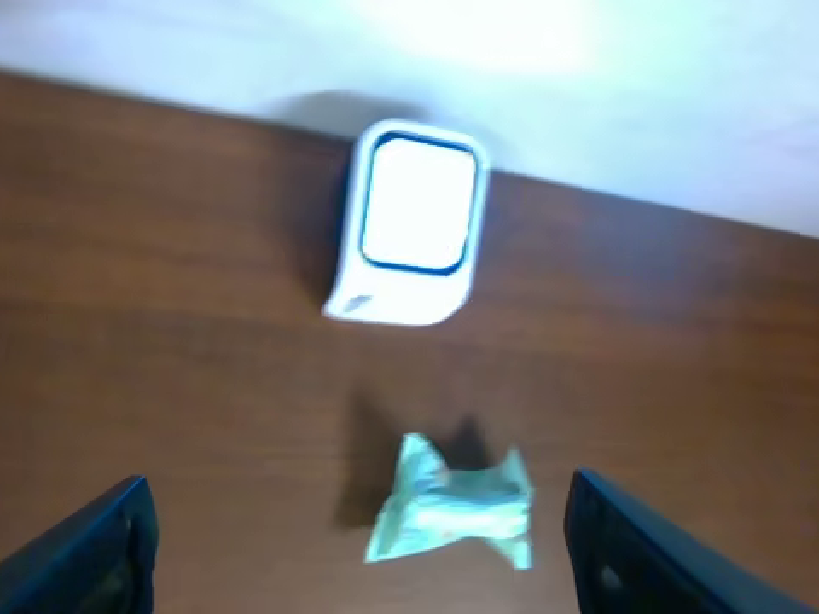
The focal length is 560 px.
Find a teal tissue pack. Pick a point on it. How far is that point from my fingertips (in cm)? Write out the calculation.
Where the fingertips would meet: at (360, 503), depth ≈ 9.5 cm
Teal tissue pack: at (449, 505), depth ≈ 35.0 cm
Ahead = object depth − fingertip depth = 35.0 − 9.5 = 25.5 cm
Right of the fingertips ≈ 5.4 cm
Down from the fingertips ≈ 9.1 cm
Total distance = √(ahead² + right² + down²) = √(25.5² + 5.4² + 9.1²) = 27.6 cm
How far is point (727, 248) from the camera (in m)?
0.54
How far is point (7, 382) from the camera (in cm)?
33.3
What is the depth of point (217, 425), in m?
0.36
